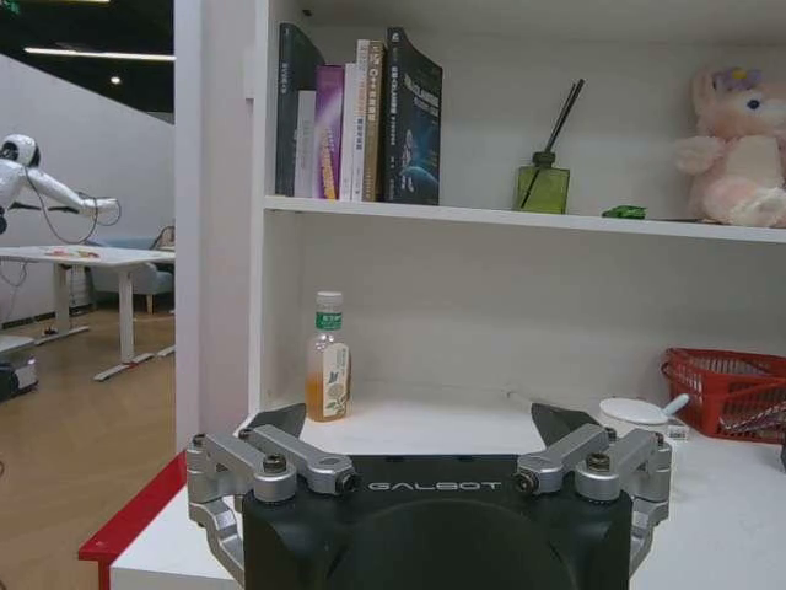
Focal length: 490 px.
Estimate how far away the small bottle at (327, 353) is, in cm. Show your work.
True size ≈ 19.7 cm
Opposite edges: (327, 291), (327, 420)
Size in the image = 420 − 291 = 129 px
Depth = focal length × true size ÷ size in the image = 490 × 19.7 ÷ 129 = 74.8 cm
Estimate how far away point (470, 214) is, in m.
0.626
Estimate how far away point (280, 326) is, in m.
0.807
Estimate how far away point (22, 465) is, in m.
1.928
